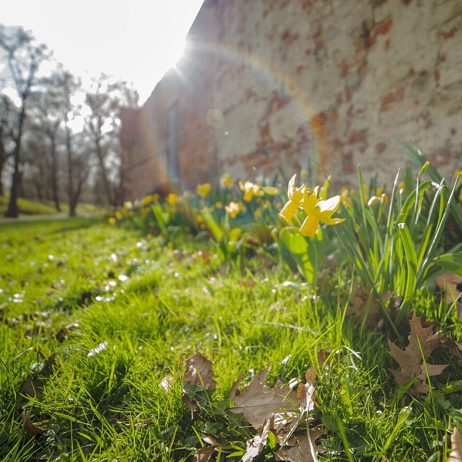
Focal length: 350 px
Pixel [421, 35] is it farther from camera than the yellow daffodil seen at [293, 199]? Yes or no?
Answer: yes
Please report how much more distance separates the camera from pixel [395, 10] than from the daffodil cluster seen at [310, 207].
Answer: 0.854m
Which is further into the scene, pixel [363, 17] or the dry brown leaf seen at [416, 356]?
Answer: pixel [363, 17]
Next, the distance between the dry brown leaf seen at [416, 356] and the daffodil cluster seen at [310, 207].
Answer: 0.237m
